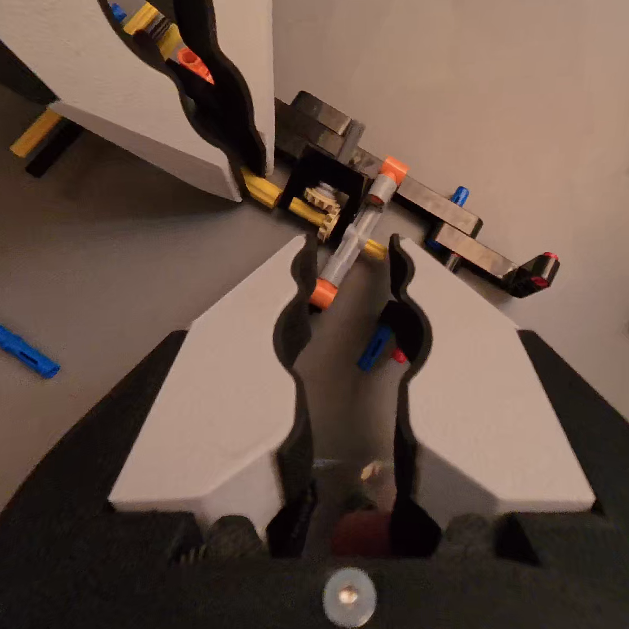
Query: ok so point [215, 414] and point [551, 93], which one is further away from the camera in this shot
Result: point [551, 93]
Query: Distance of point [527, 25] from the lens? [mm] Number only.
Result: 163
Query: depth of point [293, 20]
[mm] Number only.
Result: 164
Query: If I'm looking through this camera, how far away is point [405, 15]? [mm] Number only.
Result: 164
